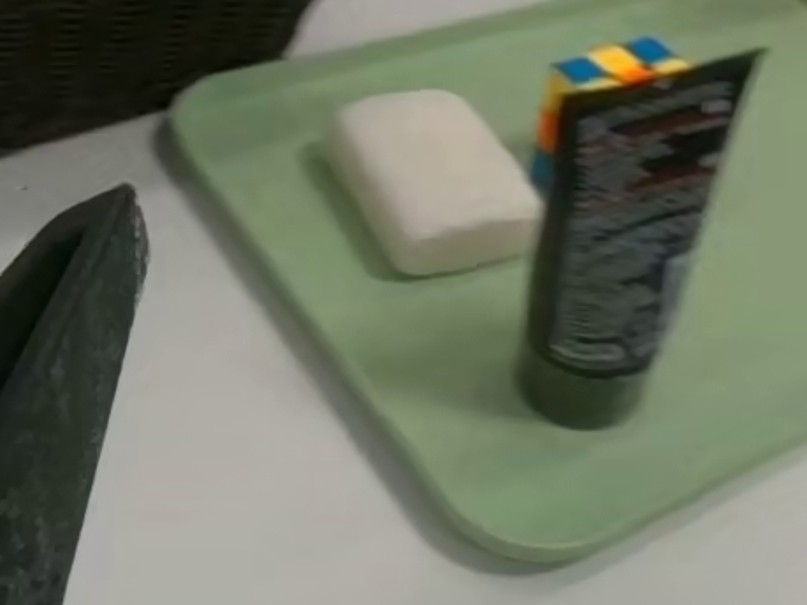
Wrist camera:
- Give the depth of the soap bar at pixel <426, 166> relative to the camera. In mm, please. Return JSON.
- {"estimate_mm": 434}
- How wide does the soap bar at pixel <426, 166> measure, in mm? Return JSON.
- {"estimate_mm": 62}
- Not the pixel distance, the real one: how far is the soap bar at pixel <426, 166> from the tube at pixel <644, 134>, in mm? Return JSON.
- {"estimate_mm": 128}
